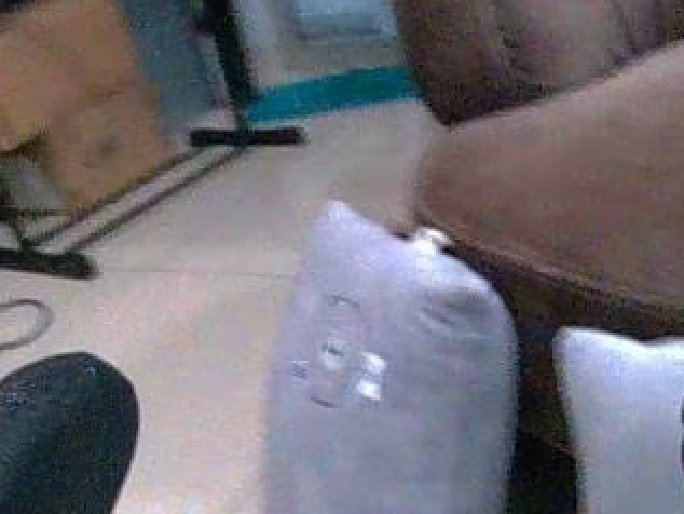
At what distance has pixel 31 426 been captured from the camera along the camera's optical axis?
7.4cm

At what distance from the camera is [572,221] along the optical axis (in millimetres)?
544

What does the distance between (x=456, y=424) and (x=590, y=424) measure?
91 millimetres

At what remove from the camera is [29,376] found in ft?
0.274

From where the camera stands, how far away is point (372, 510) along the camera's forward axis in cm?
55.9

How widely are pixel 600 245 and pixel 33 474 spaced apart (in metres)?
0.484

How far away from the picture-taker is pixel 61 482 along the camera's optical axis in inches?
2.96

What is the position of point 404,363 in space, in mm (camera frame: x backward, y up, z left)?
(-529, -66, -39)

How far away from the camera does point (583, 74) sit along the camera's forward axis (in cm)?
77.0

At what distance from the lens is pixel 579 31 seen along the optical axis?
0.761 metres

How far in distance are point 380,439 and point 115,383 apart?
465 millimetres

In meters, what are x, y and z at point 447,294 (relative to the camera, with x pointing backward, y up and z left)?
(-0.520, -0.024, -0.063)

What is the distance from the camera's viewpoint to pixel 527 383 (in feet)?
1.972

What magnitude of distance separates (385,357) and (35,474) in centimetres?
47.2

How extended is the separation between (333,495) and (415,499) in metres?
0.060

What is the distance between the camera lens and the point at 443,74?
746 mm

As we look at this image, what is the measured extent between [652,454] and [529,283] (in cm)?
16.0

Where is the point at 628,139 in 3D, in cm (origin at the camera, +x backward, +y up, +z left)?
(-57.8, 7.4, -18.6)
